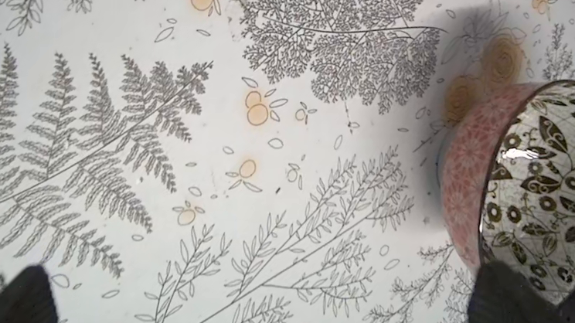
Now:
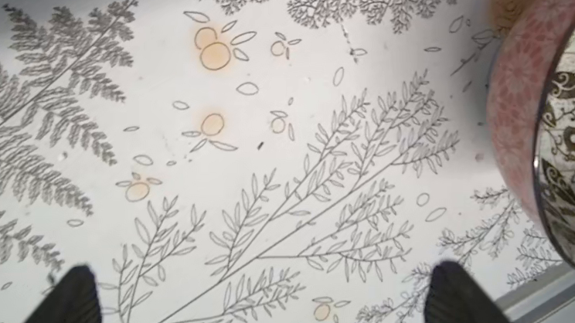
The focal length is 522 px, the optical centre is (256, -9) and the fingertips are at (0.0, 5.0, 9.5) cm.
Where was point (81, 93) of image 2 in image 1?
[161, 131]
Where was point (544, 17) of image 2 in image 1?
[489, 114]
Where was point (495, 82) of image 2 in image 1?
[449, 159]
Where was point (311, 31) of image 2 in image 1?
[324, 104]
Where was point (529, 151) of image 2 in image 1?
[477, 210]
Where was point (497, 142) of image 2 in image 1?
[449, 205]
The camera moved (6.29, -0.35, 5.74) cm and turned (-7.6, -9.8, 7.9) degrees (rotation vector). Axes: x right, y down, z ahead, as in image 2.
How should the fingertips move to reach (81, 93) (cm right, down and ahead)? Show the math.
Match in image 1: (161, 131)
Lens distortion: small
Corrected for the turn = (161, 131) rotated by (7.6, 9.8, -7.9) degrees = (267, 63)
Parallax in x = 267 − 81 = 186 px
Pixels from centre = 267 − 256 = 11 px
Depth = (focal length × move right − pixels from centre × move ahead) / parallax = (522 × 6.29 − 11 × 5.74) / 186 = (3283.38 − 63.14) / 186 = 3220.24 / 186 = 17.3 cm
Right of the camera ≈ -5.8 cm
Down from the camera ≈ 3.2 cm
Offset = (right, down, depth) − fingertips = (-5.8, 3.2, 17.3) − (0.0, 5.0, 9.5) = (-5.8, -1.8, 7.8) cm
Between the fingers? no
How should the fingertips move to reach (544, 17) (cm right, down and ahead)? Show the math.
Match in image 1: (489, 114)
Lens distortion: small
Corrected for the turn = (489, 114) rotated by (7.6, 9.8, -7.9) degrees = (612, 9)
Parallax in x = 612 − 544 = 68 px
Pixels from centre = 612 − 256 = 356 px
Depth = (focal length × move right − pixels from centre × move ahead) / parallax = (522 × 6.29 − 356 × 5.74) / 68 = (3283.38 − 2043.44) / 68 = 1239.94 / 68 = 18.2 cm
Right of the camera = (x − centre x) × depth / focal length = (544 − 256) × 18.2 / 522 = 10.0 cm
Down from the camera = (y − centre y) × depth / focal length = (17 − (-9)) × 18.2 / 522 = 0.9 cm
Offset = (right, down, depth) − fingertips = (10.0, 0.9, 18.2) − (0.0, 5.0, 9.5) = (10.0, -4.1, 8.7) cm
Between the fingers? no
